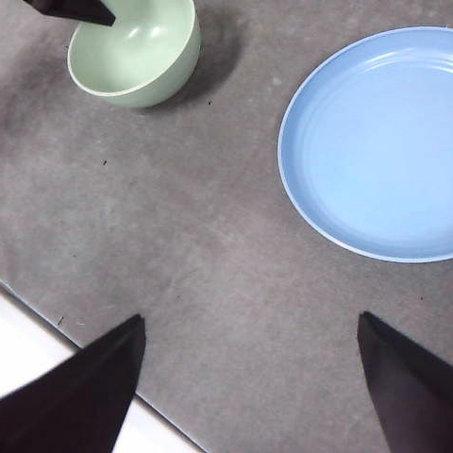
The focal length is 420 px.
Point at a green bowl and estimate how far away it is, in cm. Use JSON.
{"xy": [135, 53], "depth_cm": 44.7}
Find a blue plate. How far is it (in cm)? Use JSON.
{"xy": [412, 142], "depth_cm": 34.5}
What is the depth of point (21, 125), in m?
0.485
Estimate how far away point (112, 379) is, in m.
0.099
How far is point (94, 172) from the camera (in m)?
0.432
